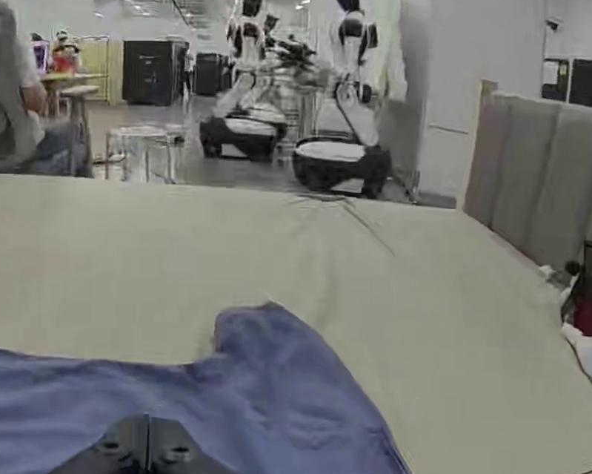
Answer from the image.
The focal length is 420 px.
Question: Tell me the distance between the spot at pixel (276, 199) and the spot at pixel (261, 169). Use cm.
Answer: 249.3 cm or so.

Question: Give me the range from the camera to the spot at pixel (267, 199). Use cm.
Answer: It's about 104.6 cm away.

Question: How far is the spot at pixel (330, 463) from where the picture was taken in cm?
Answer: The camera is 33.3 cm from the spot at pixel (330, 463).

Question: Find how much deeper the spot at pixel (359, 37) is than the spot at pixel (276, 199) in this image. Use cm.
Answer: Around 163.5 cm deeper.

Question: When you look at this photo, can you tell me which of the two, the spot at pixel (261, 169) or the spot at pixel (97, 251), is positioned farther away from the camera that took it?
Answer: The spot at pixel (261, 169) is more distant.

